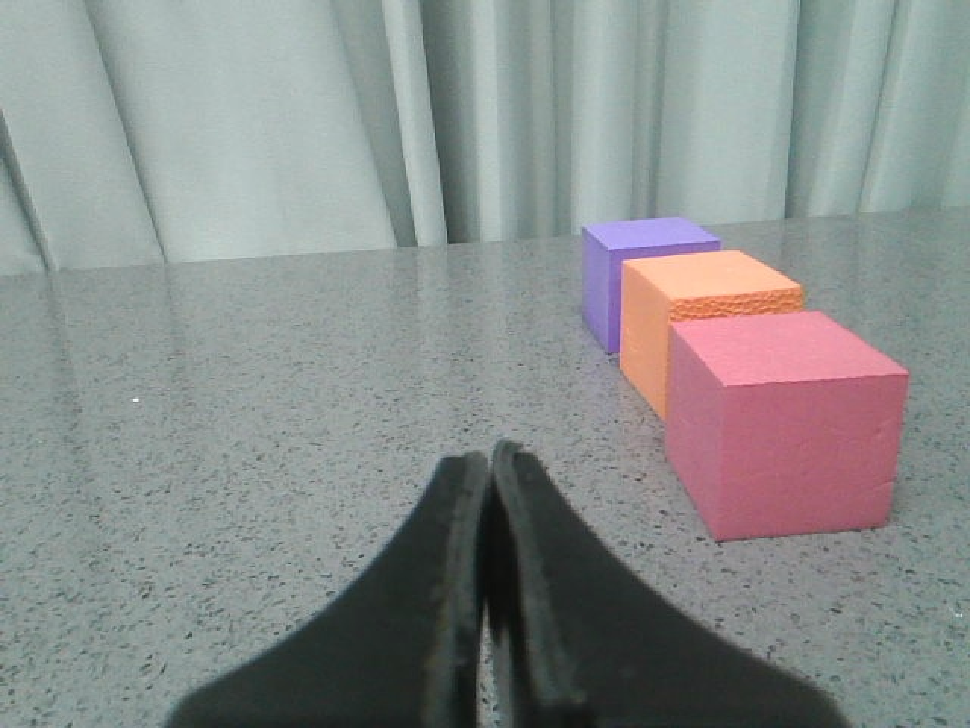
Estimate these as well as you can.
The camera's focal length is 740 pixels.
The pink-red cube near <787, 423>: how wide (millimeters)?
Answer: 82 mm
Say the depth of the pink-red cube near <787, 423>. Measure in millimeters.
Answer: 241 mm
Which sits further from the lens, the purple cube near <603, 285> or the orange cube near <700, 311>?
Answer: The purple cube
